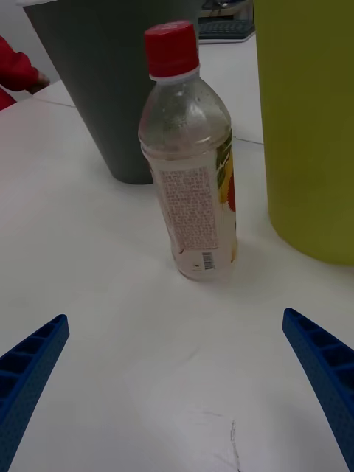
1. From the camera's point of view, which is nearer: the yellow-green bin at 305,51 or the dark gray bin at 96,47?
yellow-green bin
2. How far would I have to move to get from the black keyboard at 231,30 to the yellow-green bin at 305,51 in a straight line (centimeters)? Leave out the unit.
83.0
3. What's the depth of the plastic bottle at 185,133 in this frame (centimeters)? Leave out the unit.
19.0
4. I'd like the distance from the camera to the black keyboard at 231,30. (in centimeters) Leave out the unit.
82.9
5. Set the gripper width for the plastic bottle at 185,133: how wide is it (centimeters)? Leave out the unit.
6.3
